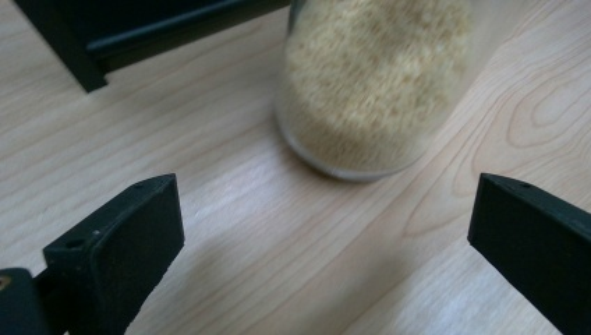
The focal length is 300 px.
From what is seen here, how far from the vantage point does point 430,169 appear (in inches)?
7.11

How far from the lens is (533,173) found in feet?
0.610

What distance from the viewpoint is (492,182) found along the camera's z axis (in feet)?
0.283

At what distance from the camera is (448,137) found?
19.0 centimetres

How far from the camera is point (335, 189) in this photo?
16.9cm

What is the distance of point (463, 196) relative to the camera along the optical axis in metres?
0.176

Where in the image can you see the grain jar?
[372, 84]
